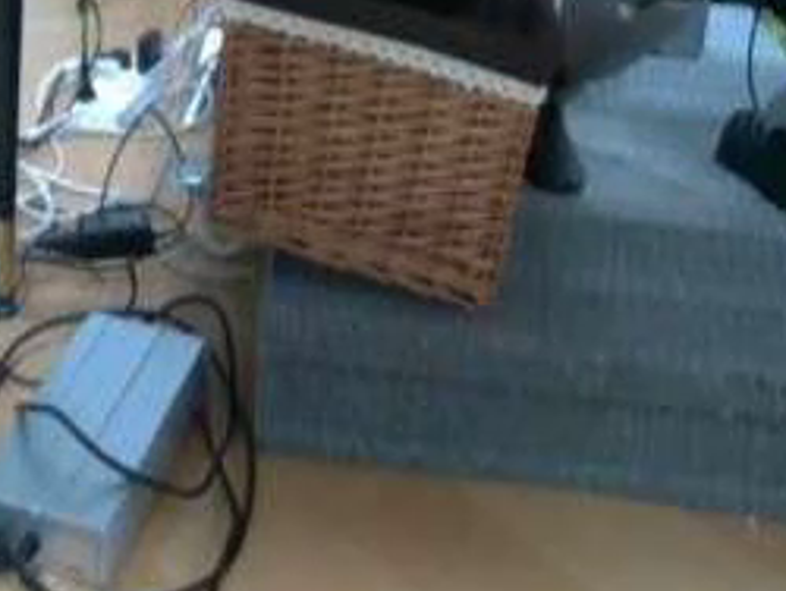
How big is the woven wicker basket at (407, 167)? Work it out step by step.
Physical size ≈ 28.5 cm
Edges: (217, 118), (516, 196)
Size in the image = √((516 − 217)² + (196 − 118)²) = 309 px
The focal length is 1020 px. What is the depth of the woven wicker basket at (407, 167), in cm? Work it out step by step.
Depth = focal length × physical size / size in the image = 1020 × 28.5 / 309 = 94.1 cm
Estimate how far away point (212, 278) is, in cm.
123.6
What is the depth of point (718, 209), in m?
1.185
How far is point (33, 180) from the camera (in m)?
1.377
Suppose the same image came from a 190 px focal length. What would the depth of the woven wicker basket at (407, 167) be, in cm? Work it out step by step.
Depth = focal length × physical size / size in the image = 190 × 28.5 / 309 = 17.5 cm
